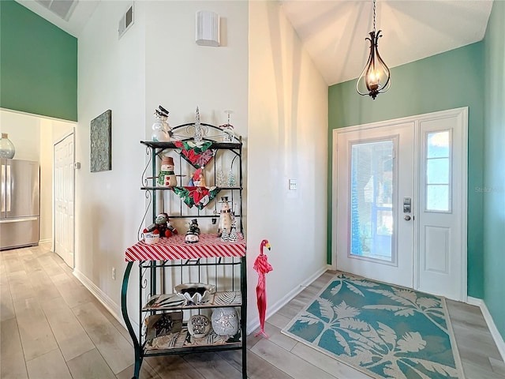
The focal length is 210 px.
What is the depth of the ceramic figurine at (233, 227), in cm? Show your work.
Opposite edges: (232, 213), (229, 241)
Actual span: about 20.3 cm
Apparent span = sqrt((232 - 229)^2 + (241 - 213)^2) = 28 px
Depth = focal length * actual span / apparent span = 210 * 20.3 / 28 = 152.2 cm
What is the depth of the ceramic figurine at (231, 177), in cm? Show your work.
Opposite edges: (231, 166), (231, 187)
Actual span: about 16.7 cm
Apparent span = 187 - 166 = 21 px
Depth = focal length * actual span / apparent span = 210 * 16.7 / 21 = 167.0 cm
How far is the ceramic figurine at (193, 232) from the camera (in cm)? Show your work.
Opposite edges: (195, 218), (191, 243)
Actual span: about 17.4 cm
Apparent span = sqrt((195 - 191)^2 + (243 - 218)^2) = 25 px
Depth = focal length * actual span / apparent span = 210 * 17.4 / 25 = 146.2 cm
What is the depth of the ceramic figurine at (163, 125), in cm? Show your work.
Opposite edges: (160, 105), (160, 141)
Actual span: about 26.7 cm
Apparent span = 141 - 105 = 36 px
Depth = focal length * actual span / apparent span = 210 * 26.7 / 36 = 155.8 cm
